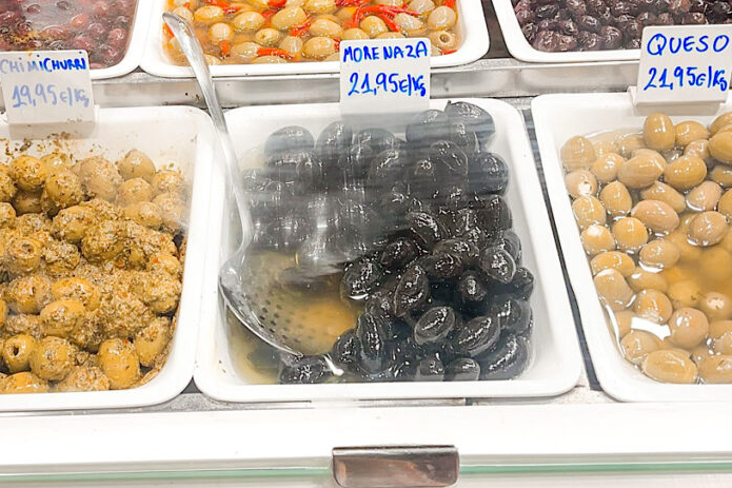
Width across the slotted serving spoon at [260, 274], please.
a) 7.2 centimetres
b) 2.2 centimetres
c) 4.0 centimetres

a)

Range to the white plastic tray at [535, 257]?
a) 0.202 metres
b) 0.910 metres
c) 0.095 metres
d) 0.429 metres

b)

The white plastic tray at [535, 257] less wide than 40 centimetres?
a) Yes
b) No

a)

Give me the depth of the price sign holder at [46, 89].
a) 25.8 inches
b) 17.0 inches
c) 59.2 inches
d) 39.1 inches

d)

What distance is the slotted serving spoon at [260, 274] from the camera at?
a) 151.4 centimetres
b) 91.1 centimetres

b)

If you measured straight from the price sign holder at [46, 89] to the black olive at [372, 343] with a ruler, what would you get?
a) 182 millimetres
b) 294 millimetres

b)

